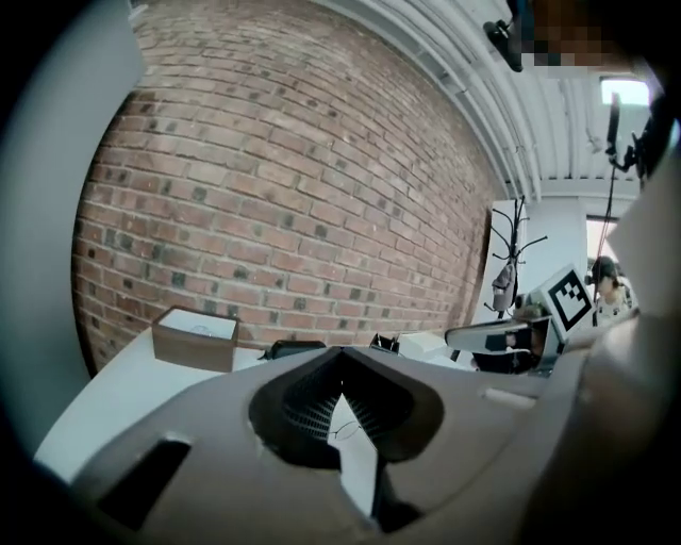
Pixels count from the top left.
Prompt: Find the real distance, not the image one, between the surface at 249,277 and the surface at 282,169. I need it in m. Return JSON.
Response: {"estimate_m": 0.322}

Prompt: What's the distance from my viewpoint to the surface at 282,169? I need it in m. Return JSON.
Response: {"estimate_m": 0.405}

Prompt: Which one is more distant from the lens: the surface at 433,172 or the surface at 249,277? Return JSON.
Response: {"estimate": "surface at 433,172"}

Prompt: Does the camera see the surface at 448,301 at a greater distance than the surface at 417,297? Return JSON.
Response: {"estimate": true}

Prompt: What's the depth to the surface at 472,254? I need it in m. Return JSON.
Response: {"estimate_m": 1.024}

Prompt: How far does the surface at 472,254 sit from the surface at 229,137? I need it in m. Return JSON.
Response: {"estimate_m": 1.522}

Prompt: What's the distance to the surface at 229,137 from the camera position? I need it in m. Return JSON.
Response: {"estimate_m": 0.319}

